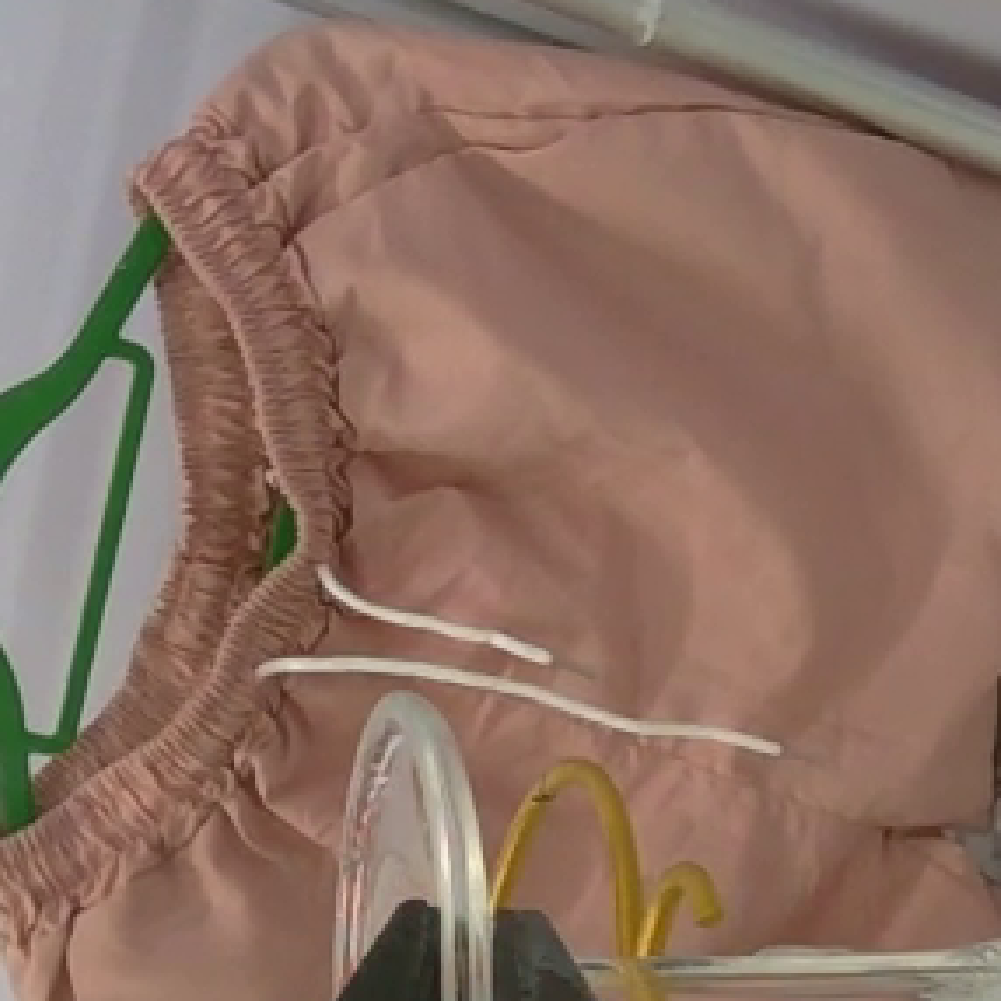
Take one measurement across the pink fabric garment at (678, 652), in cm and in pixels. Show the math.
Physical size ≈ 35.0 cm
Opposite edges: (172, 564), (996, 708)
Size in the image = √((996 − 172)² + (708 − 564)²) = 836 px
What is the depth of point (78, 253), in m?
0.691
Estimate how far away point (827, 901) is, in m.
0.626
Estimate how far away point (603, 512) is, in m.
0.576
